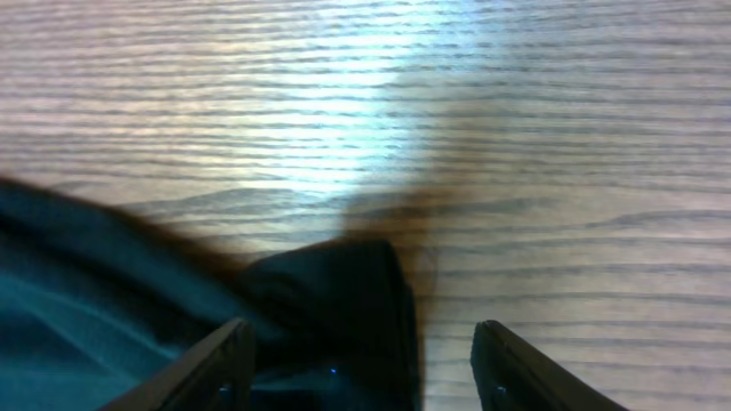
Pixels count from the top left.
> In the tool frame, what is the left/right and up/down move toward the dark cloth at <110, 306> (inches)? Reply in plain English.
The sideways and vertical offset from the gripper's axis to the dark cloth at <110, 306> is 4.3 in to the left and 1.4 in down.
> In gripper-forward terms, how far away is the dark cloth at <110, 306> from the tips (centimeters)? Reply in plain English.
In the gripper's forward direction, the gap from the tips to the dark cloth at <110, 306> measures 5.4 cm.
